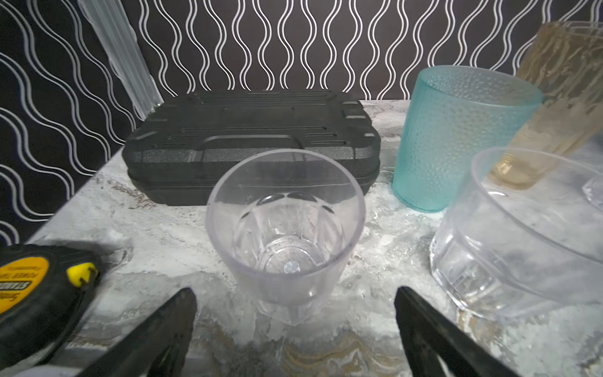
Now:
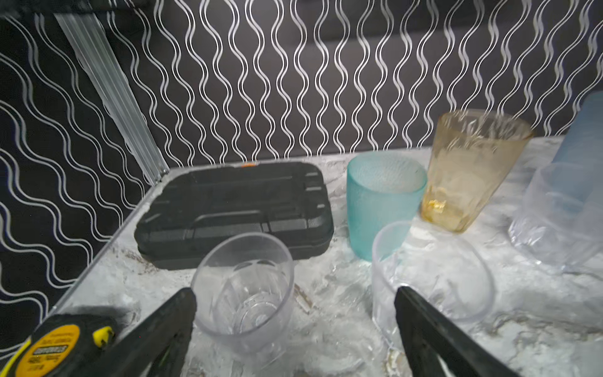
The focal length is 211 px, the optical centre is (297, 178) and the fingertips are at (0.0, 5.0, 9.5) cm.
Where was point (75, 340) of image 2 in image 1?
[41, 275]
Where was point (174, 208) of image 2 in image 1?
[174, 127]
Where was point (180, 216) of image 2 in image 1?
[183, 135]
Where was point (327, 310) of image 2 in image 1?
[373, 261]
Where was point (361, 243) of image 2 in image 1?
[412, 188]
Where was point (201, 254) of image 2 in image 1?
[213, 181]
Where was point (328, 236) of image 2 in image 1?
[374, 174]
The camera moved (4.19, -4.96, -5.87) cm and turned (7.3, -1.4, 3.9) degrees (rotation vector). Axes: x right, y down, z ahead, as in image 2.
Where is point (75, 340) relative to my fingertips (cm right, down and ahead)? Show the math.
Same point in image 1: (41, 275)
Lens distortion: small
Corrected for the turn = (41, 275) rotated by (-7.3, 1.4, -3.9) degrees = (43, 325)
Shift in x = 43 − 75 = -32 px
Pixels from centre = 43 − 297 = -254 px
Depth = (focal length × move right − pixels from centre × move ahead) / shift = (211 × 4.19 − (-254) × (-5.87)) / (-32) = (884.09 − 1490.98) / (-32) = -606.89 / (-32) = 19.0 cm
Right of the camera ≈ -19.9 cm
Down from the camera ≈ 13.7 cm
From the fingertips = (right, down, depth) − fingertips = (-19.9, 13.7, 19.0) − (0.0, 5.0, 9.5) = (-19.9, 8.7, 9.5) cm
Between the fingers? no
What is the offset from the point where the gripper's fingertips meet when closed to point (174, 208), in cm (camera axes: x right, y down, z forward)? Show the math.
Same point in image 1: (174, 127)
Lens distortion: small, but non-square pixels can throw off triangulation
Depth ≈ 27.7 cm
Right of the camera ≈ -16.1 cm
Down from the camera ≈ 3.7 cm
From the fingertips = (right, down, depth) − fingertips = (-16.1, 3.7, 27.7) − (0.0, 5.0, 9.5) = (-16.1, -1.3, 18.2) cm
Between the fingers? no
